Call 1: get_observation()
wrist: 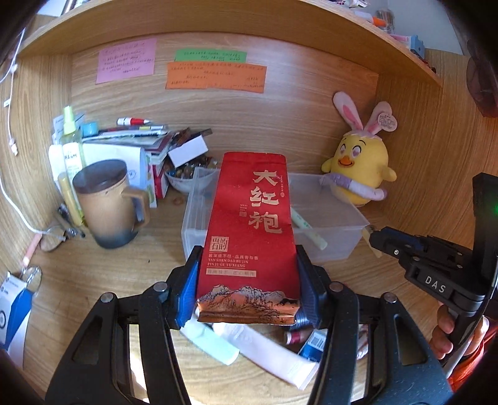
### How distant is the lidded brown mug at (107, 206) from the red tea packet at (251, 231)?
~20.1 centimeters

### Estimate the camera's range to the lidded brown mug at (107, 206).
~19.7 centimeters

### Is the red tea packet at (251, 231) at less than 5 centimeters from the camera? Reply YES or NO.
NO

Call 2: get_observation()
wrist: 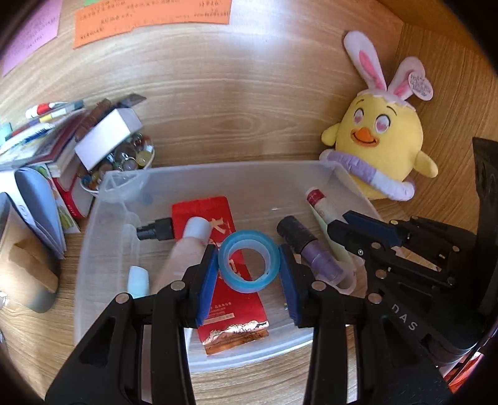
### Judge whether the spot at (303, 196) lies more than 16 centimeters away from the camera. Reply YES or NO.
YES

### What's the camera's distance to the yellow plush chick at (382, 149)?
~20.4 centimeters

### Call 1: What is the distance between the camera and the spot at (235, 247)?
~10.5 centimeters

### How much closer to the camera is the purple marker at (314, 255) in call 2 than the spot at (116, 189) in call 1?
3.9 centimeters

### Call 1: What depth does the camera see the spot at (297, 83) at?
~36.1 centimeters

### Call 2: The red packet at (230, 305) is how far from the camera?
~12.7 centimeters

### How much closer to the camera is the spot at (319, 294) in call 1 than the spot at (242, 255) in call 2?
8.9 centimeters

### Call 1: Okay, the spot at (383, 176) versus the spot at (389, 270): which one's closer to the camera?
The spot at (389, 270)

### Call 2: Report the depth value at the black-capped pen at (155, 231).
~16.5 centimeters

